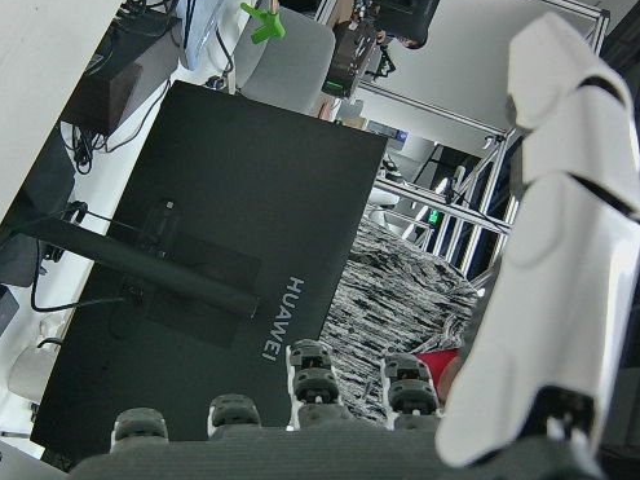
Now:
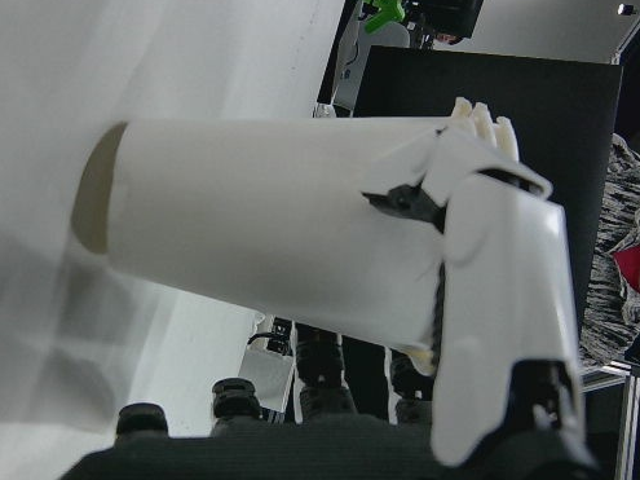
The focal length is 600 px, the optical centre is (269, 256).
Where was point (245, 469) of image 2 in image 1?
on the gripper
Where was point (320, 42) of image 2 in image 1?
[32, 97]
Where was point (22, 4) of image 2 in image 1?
out of view
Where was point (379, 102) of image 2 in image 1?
[167, 139]
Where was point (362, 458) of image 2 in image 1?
on the gripper
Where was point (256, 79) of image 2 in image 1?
out of view
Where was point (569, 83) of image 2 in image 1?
[339, 148]
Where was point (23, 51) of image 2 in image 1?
out of view
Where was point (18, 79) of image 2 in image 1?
out of view
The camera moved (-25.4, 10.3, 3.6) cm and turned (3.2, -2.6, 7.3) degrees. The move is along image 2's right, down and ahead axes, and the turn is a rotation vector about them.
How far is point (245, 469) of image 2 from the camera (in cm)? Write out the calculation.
In image 1: it moves with the camera, so can't triangulate
Estimated depth ≈ 8.6 cm
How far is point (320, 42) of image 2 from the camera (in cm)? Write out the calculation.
In image 1: (32, 97)
Lens distortion: small
Corrected for the turn = (32, 97) rotated by (-3.2, 2.6, -7.3) degrees = (50, 163)
Shift in x = 50 - 320 = -270 px
Pixels from centre = 50 - 269 = -219 px
Depth = (focal length * move right - pixels from centre * move ahead) / shift = (600 * (-25.4) - (-219) * 3.6) / (-270) = (-15240 - (-788.4)) / (-270) = -14451.6 / (-270) = 53.5 cm
